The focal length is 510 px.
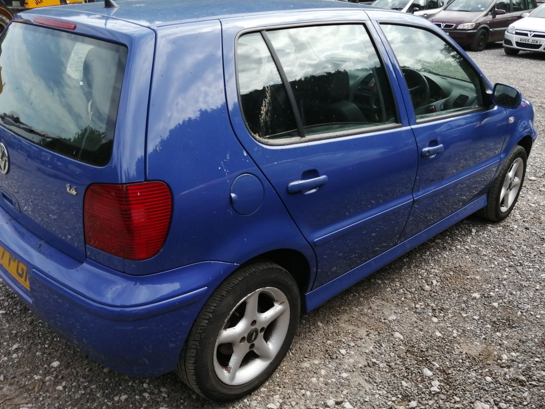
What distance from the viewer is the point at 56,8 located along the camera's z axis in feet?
8.24

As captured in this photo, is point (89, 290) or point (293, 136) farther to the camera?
point (293, 136)

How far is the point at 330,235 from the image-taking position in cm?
257

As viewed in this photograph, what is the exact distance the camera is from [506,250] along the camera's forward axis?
13.1 feet

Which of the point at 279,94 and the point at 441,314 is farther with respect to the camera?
the point at 441,314

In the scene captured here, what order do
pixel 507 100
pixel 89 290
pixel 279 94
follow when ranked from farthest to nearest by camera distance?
1. pixel 507 100
2. pixel 279 94
3. pixel 89 290

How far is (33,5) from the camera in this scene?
13198 millimetres

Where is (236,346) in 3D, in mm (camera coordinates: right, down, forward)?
(-164, 643, 2327)

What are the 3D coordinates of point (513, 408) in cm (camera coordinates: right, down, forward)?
(117, 99, 249)

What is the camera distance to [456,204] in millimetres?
3639

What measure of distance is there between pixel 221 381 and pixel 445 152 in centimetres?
193

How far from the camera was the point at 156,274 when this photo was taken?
1926 mm

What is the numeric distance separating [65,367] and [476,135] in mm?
2890

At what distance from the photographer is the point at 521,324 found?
123 inches

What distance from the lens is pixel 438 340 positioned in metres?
2.94

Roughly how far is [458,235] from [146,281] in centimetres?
303

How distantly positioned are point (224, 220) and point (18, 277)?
0.99m

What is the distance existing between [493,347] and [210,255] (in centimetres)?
184

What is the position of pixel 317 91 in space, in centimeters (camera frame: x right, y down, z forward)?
(22, -54, 247)

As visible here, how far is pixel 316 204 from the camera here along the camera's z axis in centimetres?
242

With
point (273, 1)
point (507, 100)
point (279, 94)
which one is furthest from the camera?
point (507, 100)

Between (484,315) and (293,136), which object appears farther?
(484,315)

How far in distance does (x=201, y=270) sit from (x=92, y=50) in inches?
38.3
